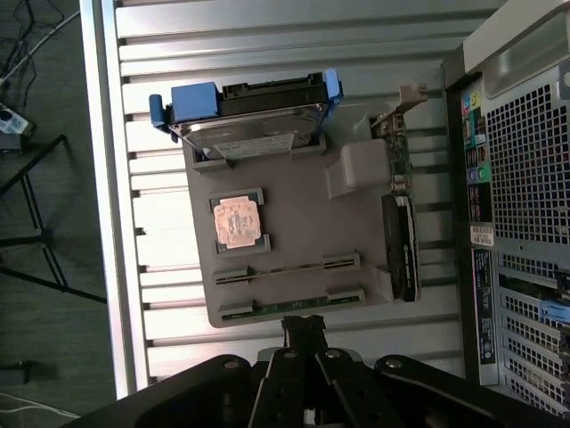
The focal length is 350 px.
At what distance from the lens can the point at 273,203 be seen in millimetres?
359

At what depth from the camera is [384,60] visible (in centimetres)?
36.7

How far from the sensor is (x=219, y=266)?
36.0 cm

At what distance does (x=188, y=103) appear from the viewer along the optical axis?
20.8cm

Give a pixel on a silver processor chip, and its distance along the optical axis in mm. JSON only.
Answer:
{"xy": [239, 221], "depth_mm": 347}

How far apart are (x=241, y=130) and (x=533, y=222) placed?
0.229 meters

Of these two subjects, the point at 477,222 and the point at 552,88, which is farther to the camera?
the point at 477,222

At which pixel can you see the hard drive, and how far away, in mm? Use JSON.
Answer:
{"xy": [249, 124], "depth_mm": 222}

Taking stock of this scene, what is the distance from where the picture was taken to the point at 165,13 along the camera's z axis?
1.196ft

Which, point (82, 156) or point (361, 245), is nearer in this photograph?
point (361, 245)

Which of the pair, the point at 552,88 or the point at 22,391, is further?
the point at 22,391

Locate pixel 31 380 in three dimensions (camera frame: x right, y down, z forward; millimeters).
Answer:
(-875, 561, 1203)

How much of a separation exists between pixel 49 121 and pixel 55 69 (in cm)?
17.8

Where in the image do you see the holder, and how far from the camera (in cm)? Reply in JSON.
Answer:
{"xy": [294, 204], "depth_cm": 36.0}

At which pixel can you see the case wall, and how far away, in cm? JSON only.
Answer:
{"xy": [525, 223], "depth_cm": 27.5}

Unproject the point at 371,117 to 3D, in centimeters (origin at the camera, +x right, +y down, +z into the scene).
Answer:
(8.1, -9.3, 32.3)

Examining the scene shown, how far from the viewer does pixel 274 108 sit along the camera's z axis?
0.214m

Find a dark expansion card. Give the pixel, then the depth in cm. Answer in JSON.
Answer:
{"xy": [402, 241], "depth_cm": 29.1}

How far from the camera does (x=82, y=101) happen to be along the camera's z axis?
1185 millimetres

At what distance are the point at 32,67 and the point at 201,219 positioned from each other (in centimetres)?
123.2

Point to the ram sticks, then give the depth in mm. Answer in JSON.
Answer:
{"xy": [283, 307], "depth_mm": 355}

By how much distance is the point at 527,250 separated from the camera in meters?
0.274

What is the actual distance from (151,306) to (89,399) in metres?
1.121
